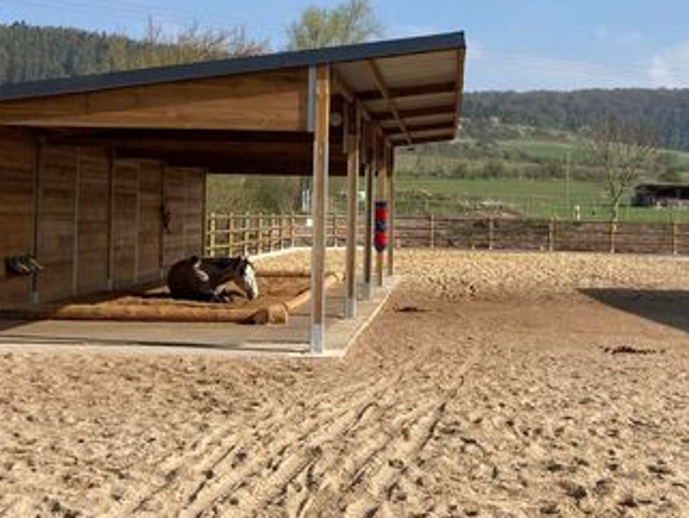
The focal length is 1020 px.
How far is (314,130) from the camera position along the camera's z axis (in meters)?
10.1

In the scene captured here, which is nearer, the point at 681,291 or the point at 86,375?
the point at 86,375

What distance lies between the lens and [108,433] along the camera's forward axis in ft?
22.9

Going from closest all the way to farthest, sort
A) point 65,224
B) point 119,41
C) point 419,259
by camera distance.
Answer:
1. point 65,224
2. point 419,259
3. point 119,41

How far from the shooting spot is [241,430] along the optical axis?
7.05 meters

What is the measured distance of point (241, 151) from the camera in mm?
16270

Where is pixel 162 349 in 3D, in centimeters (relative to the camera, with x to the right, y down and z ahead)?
(-181, 90, 1065)

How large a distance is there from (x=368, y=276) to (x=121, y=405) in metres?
9.40

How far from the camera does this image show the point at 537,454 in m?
6.18

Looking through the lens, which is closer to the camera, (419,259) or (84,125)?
(84,125)

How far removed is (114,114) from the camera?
1041cm

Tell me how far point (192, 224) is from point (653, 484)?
17.1m

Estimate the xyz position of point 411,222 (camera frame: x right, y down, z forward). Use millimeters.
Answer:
(2436, -1330, 37045)

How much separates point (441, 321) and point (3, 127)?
5.90 m

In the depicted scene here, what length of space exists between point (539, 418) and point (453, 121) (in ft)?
36.6

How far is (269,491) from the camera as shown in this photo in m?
5.61

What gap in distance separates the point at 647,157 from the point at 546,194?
912cm

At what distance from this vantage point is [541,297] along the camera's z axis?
17.6 meters

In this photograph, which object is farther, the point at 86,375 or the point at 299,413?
the point at 86,375

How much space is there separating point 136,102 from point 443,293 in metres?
8.89

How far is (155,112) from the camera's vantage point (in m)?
10.4

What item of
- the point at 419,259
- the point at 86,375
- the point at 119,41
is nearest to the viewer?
the point at 86,375

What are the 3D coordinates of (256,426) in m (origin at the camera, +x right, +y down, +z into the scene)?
(-0.59, 1.14, 7.18)
